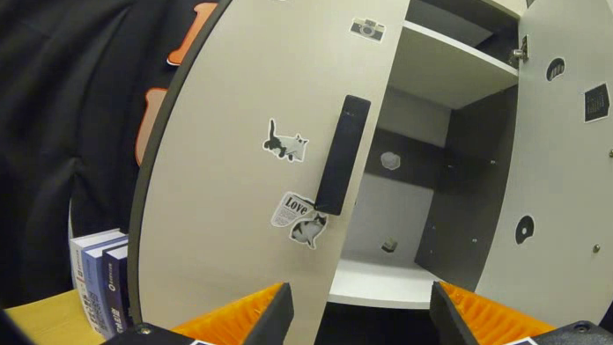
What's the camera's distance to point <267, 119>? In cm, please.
33.2
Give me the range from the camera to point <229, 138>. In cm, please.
33.1
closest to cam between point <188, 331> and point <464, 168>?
point <188, 331>
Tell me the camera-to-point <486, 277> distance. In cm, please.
36.1
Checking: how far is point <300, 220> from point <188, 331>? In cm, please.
24.8
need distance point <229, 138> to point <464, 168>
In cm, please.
46.2
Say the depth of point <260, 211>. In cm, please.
33.4
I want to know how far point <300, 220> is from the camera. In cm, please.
33.7
